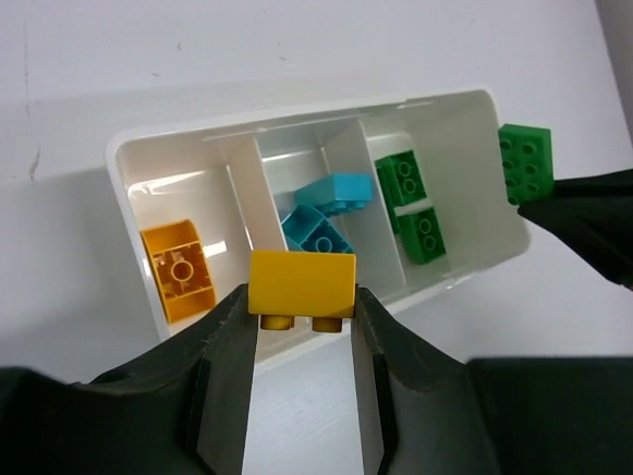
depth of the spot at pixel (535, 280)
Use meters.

Roughly 0.493m from the viewpoint.

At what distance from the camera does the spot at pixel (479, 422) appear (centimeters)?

Close to 3.7cm.

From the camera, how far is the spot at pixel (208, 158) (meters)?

Roughly 0.291m.

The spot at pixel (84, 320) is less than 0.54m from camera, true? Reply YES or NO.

YES.

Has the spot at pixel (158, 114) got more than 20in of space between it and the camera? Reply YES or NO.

NO.

